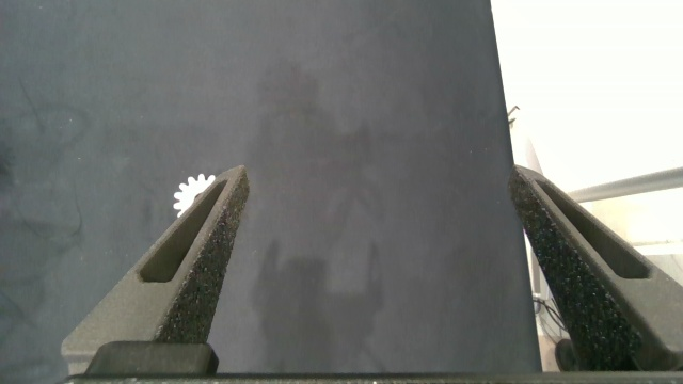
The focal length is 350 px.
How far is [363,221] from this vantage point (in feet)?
1.216

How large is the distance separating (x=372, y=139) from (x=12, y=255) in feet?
1.171

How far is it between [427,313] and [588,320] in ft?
0.994

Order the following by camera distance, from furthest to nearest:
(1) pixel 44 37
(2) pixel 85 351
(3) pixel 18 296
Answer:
(1) pixel 44 37, (3) pixel 18 296, (2) pixel 85 351

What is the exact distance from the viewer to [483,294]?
38.2cm

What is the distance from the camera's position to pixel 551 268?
0.098m

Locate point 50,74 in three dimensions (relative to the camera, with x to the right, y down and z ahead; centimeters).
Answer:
(-29.0, -11.6, 33.8)

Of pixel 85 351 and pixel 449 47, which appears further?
pixel 449 47

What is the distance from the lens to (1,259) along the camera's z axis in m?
0.306

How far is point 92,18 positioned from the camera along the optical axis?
0.353 m

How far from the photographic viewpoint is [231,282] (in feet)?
1.106

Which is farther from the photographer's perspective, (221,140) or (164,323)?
(221,140)

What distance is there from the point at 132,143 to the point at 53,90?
0.091m

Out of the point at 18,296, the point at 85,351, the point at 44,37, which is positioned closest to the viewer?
the point at 85,351

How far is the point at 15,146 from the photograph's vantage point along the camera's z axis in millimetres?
322

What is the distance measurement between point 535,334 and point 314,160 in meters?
0.313

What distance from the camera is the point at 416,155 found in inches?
15.51

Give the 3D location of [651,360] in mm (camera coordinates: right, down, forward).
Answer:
(58, 32, 65)

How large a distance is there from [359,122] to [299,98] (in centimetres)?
7.0

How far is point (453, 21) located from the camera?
43.2cm

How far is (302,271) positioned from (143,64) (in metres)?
0.269

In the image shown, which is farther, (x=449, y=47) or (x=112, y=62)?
(x=449, y=47)

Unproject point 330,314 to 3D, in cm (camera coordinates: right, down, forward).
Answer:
(-1.6, 12.3, 35.0)
